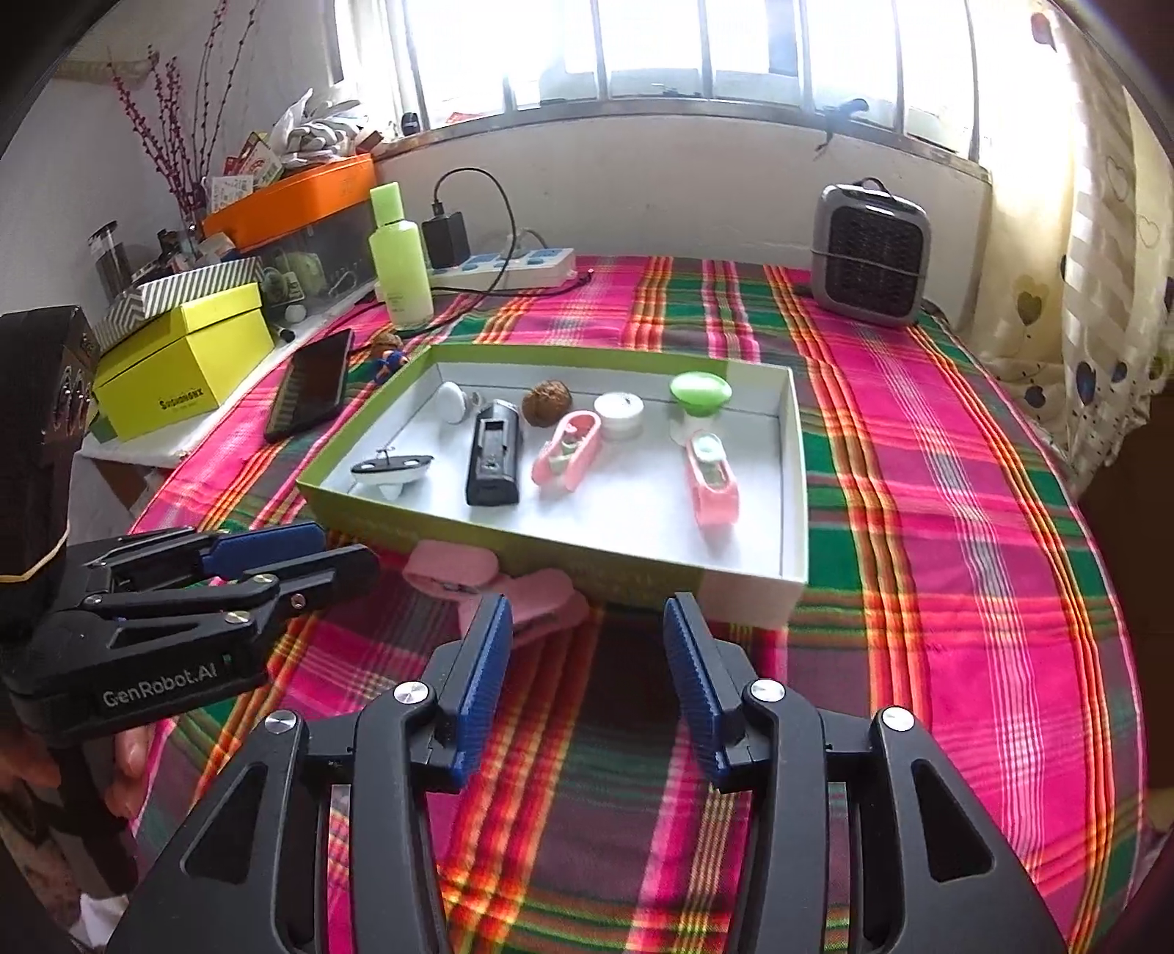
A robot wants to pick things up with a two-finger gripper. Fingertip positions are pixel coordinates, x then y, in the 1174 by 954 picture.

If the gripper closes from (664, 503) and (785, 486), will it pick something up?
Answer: No

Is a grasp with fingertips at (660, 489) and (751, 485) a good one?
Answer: Yes

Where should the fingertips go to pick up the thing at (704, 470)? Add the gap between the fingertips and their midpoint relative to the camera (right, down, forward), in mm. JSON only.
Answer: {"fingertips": [[668, 495], [746, 488]], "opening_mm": 40, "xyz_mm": [60, -1, 214]}

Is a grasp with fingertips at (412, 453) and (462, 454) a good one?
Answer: No

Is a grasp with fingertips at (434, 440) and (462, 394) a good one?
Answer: Yes

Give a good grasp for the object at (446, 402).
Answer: [[431, 416], [479, 414]]

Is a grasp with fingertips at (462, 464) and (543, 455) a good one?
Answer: Yes

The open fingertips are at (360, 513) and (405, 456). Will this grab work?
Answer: Yes

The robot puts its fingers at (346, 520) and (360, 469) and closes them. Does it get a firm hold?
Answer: No

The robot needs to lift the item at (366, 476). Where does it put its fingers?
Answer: [[408, 515], [434, 454]]

